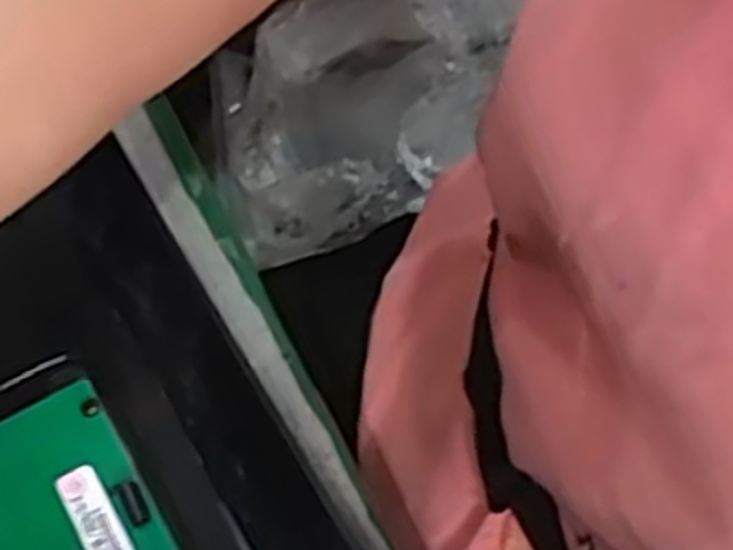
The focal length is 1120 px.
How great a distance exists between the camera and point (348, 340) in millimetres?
488

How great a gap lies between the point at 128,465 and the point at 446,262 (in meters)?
0.205

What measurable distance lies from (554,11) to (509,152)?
0.044 metres

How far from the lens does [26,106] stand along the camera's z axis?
0.237 meters

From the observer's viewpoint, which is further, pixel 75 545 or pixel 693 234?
pixel 75 545

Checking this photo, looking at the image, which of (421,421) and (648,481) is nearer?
(648,481)

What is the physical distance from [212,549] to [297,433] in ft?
0.139

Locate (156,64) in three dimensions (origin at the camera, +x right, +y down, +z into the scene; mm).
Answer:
(-55, -55, 292)

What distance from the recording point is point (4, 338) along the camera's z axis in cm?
31.7

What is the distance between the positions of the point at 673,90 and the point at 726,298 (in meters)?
0.046

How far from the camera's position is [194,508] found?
0.295m

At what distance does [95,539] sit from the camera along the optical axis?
0.287 metres

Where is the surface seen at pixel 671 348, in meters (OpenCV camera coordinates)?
(0.071, 0.017, 0.267)

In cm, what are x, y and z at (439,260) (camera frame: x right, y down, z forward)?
(3.0, -0.6, 46.8)

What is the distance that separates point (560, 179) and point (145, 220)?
131 millimetres

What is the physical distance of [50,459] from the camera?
29.4 centimetres

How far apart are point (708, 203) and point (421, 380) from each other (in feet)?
0.695

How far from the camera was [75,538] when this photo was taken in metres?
0.288

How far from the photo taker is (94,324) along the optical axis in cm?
32.7

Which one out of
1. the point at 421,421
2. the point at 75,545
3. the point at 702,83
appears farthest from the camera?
the point at 421,421

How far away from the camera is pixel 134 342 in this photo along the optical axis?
32.6 cm

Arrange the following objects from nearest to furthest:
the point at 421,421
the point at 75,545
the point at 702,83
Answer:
the point at 702,83 → the point at 75,545 → the point at 421,421
